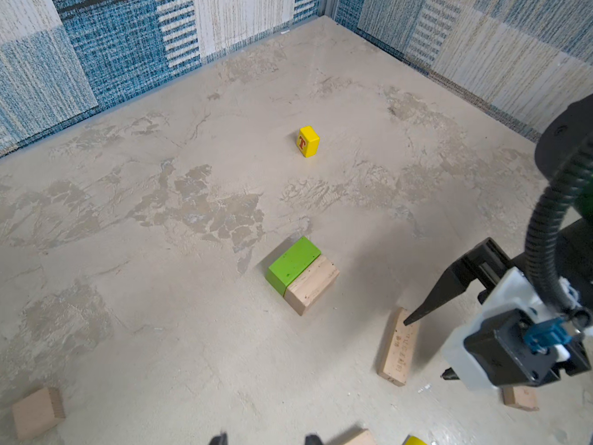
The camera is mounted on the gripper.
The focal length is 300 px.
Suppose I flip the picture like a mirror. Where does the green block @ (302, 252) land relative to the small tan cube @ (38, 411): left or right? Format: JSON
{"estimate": "left"}
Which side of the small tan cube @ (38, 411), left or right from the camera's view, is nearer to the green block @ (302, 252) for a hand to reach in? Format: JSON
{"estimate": "right"}
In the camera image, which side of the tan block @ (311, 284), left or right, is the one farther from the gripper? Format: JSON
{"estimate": "right"}
